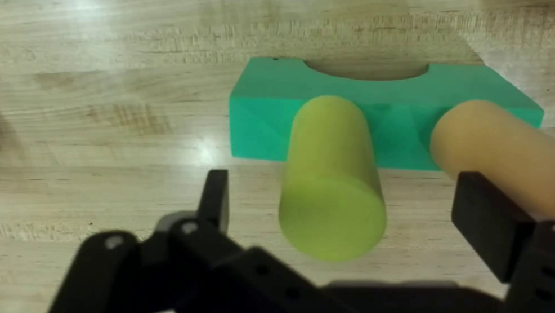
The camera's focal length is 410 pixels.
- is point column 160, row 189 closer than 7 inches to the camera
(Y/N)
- N
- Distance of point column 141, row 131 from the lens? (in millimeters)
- about 310 millimeters
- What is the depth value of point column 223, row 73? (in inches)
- about 11.1 inches
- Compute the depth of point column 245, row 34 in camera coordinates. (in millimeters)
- about 267 millimeters
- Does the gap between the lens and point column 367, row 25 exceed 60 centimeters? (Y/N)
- N
